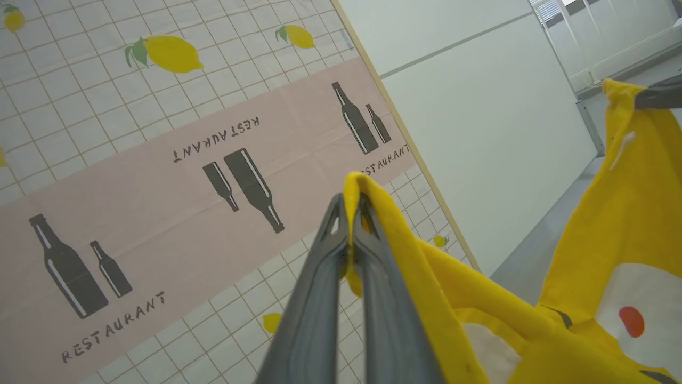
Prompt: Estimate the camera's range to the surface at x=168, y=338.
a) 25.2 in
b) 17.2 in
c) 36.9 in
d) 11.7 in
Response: b) 17.2 in

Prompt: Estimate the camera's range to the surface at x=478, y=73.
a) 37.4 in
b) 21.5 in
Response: a) 37.4 in

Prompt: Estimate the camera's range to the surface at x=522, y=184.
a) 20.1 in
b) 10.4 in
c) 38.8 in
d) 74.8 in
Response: c) 38.8 in

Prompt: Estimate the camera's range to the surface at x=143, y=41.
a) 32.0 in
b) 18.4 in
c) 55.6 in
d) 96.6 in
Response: b) 18.4 in

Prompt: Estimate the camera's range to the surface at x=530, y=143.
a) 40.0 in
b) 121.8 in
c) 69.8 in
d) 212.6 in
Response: a) 40.0 in

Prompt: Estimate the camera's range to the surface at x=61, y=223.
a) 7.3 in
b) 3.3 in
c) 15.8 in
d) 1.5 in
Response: c) 15.8 in

